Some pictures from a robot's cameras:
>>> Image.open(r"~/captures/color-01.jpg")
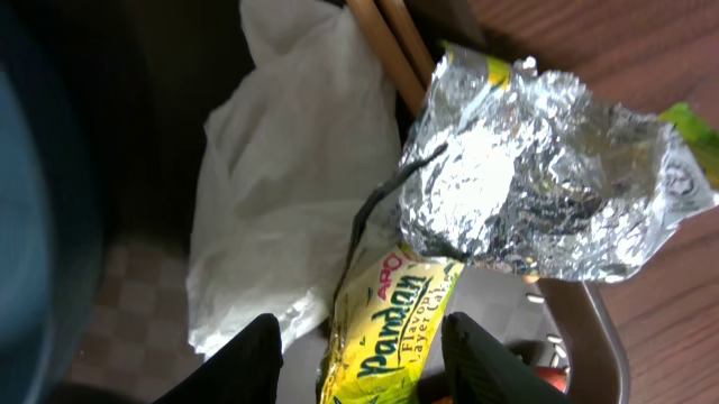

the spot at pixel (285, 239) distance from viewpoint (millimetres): 114
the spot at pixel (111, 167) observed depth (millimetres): 129
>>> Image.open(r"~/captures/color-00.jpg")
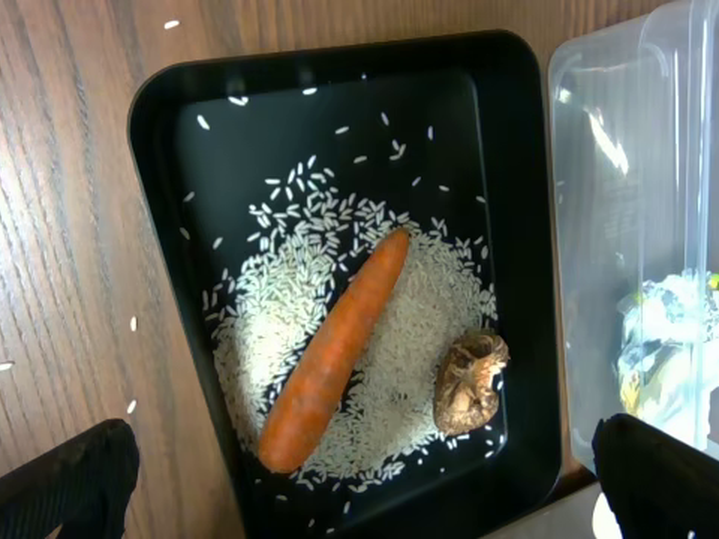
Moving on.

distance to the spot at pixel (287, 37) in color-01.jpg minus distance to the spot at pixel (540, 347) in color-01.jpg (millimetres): -32
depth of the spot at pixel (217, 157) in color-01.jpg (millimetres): 114
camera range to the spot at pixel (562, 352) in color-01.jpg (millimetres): 152
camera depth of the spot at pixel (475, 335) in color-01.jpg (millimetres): 77
